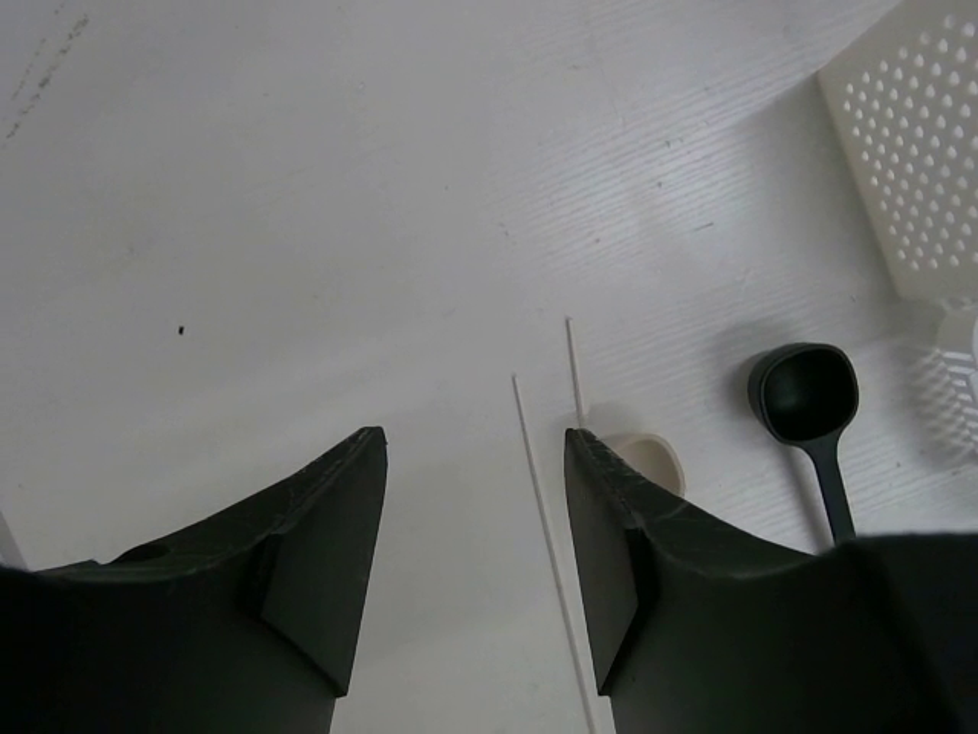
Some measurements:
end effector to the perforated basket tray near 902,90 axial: 15 centimetres.
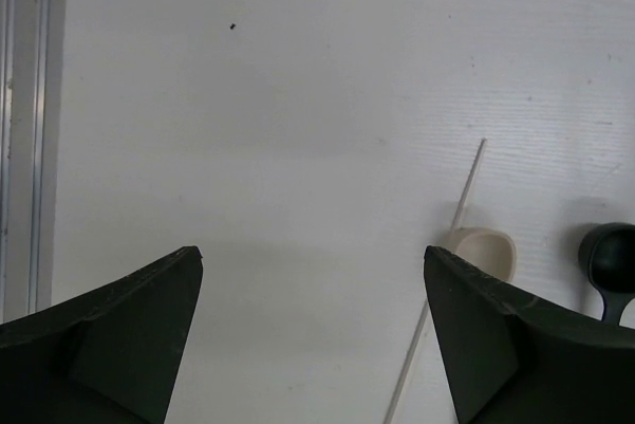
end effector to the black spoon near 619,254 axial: 6 centimetres.
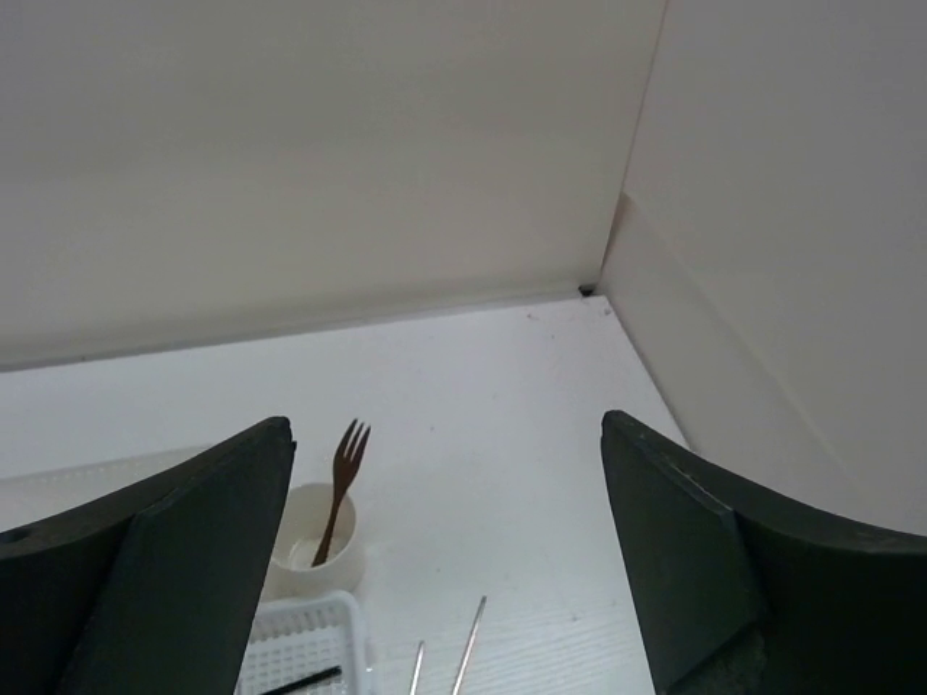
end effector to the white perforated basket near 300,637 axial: 4 centimetres.
